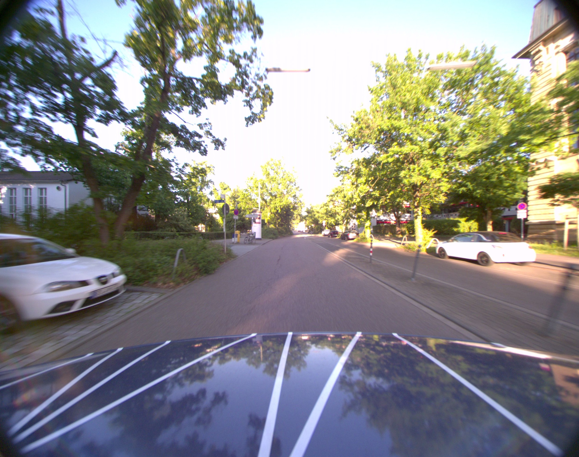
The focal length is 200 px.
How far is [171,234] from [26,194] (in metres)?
18.9

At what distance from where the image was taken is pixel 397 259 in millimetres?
11171

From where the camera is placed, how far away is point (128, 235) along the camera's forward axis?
717cm

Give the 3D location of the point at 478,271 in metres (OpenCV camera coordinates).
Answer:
(7.51, 1.63, 8.15)

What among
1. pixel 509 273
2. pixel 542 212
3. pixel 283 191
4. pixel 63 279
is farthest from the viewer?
pixel 283 191

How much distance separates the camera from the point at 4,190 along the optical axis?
23.2 m

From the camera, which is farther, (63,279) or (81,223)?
(81,223)

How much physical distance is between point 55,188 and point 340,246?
106ft

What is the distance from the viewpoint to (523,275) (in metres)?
7.38

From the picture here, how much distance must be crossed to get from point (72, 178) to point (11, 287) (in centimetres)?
2451

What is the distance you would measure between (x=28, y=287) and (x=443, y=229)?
106ft

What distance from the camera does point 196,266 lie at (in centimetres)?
676

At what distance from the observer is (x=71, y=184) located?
23.5m

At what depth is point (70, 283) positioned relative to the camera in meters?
3.47

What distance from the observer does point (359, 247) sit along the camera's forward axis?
18657 mm

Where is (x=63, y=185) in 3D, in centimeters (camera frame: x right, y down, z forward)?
(-2584, -522, 2317)

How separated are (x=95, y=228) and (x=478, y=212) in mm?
23422

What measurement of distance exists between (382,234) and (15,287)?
4347 centimetres

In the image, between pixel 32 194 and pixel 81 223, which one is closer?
pixel 81 223

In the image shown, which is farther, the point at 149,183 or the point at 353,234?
the point at 353,234

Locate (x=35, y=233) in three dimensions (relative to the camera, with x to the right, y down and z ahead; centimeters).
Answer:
(-843, 7, 671)

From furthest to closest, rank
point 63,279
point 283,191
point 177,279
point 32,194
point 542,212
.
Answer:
1. point 283,191
2. point 32,194
3. point 542,212
4. point 177,279
5. point 63,279

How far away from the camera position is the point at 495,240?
843 cm
